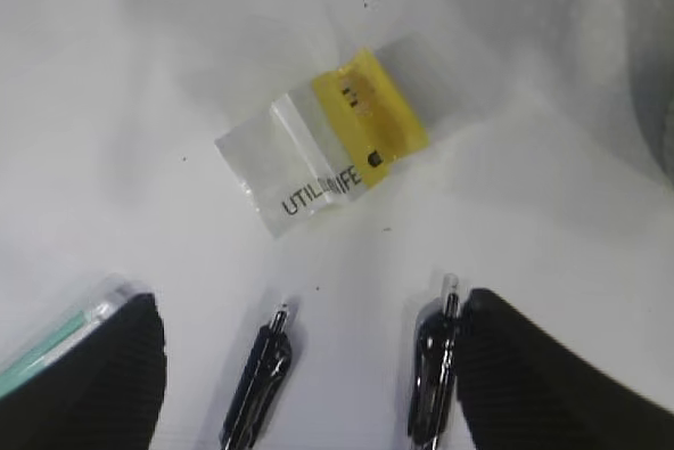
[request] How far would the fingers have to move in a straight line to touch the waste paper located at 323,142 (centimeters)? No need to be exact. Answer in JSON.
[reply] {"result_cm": 7}
